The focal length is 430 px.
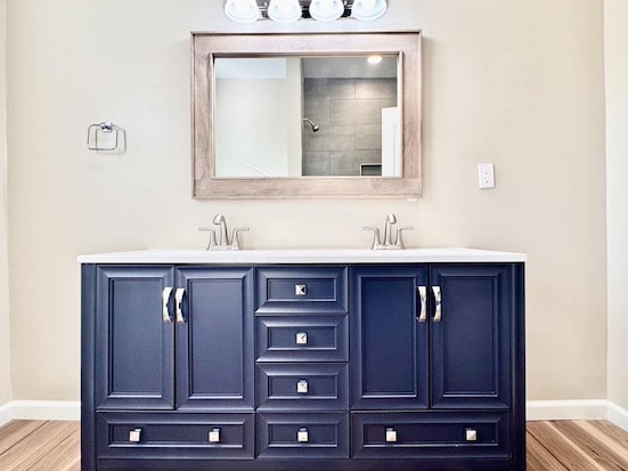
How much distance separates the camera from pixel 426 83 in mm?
2070

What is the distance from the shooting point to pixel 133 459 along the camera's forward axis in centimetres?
155

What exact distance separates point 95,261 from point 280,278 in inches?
26.3

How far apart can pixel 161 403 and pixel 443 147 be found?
1.65 metres

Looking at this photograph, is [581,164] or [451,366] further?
[581,164]

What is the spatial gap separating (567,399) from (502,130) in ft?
4.43

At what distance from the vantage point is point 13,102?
2118 millimetres

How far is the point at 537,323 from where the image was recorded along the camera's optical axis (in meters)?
2.09

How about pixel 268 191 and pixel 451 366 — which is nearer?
pixel 451 366

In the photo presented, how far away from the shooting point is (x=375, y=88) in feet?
6.73

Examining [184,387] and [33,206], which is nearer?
[184,387]

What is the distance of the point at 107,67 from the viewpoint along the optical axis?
6.89 ft

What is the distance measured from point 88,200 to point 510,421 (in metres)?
2.07

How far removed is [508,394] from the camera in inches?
60.3

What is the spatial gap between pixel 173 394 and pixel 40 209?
1236 mm

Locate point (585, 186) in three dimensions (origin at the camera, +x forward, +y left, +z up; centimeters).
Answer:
(207, -132, 24)

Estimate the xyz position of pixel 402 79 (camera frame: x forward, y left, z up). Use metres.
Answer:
(2.04, -0.42, 0.74)

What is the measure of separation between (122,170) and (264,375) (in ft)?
4.10

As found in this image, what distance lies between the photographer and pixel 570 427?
201cm

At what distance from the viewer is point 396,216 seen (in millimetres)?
2071

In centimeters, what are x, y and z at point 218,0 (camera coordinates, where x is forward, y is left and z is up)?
(208, 46, 114)
